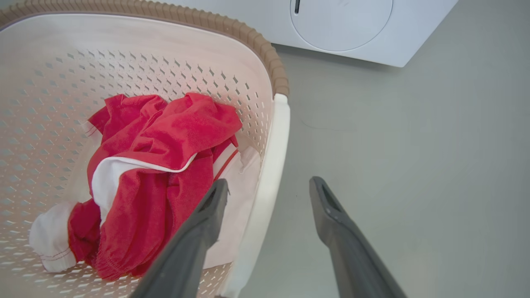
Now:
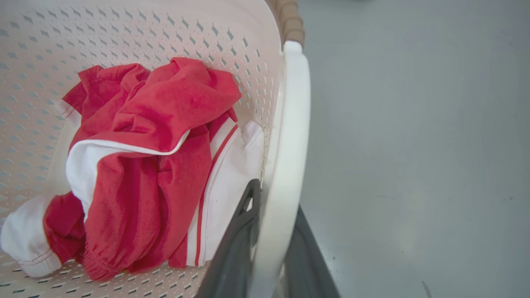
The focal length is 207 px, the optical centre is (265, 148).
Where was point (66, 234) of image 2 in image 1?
[83, 236]
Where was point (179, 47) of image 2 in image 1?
[193, 85]
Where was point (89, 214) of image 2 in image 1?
[107, 218]
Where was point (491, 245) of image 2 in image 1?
[455, 267]
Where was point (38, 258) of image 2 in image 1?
[58, 254]
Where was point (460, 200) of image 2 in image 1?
[425, 225]
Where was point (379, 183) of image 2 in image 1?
[356, 207]
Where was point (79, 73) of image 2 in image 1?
[105, 100]
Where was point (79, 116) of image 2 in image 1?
[100, 135]
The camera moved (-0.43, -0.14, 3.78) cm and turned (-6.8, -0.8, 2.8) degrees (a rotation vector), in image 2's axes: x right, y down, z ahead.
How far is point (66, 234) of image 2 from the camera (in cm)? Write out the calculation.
Match in image 1: (83, 236)
Lens distortion: too large to triangulate
Estimated depth ≈ 15.2 cm
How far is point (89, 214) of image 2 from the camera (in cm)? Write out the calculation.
Match in image 1: (107, 218)
Lens distortion: small
Corrected for the turn = (107, 218) rotated by (6.8, 0.8, -2.8) degrees = (120, 198)
Parallax in x = 120 − 89 = 31 px
Pixels from centre = 120 − 265 = -145 px
Depth = (focal length × move right − pixels from centre × move ahead) ÷ parallax = (207 × (-0.43) − (-145) × 3.78) ÷ 31 = (-89.01 − (-548.1)) ÷ 31 = 459.09 ÷ 31 = 14.8 cm
